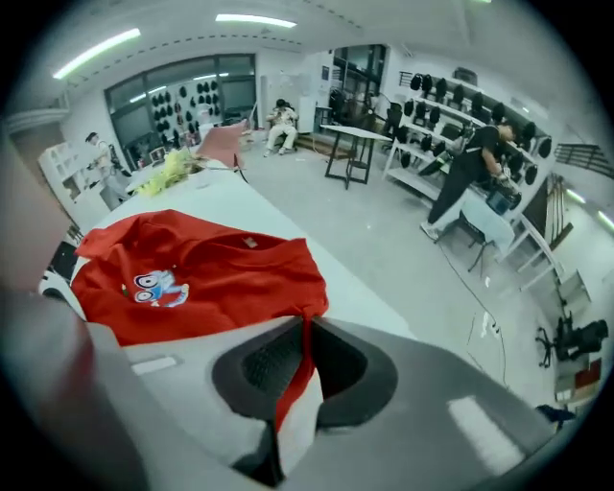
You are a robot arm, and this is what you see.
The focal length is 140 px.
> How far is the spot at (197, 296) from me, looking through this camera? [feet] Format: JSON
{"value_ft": 0.4}
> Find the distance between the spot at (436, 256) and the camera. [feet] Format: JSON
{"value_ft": 4.2}
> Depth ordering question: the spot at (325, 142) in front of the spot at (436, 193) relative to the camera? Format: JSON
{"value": false}
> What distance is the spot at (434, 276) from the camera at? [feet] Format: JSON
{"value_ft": 3.7}
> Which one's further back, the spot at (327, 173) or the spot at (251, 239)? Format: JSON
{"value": "spot at (327, 173)"}
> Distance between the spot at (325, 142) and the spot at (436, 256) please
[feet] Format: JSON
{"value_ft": 11.5}
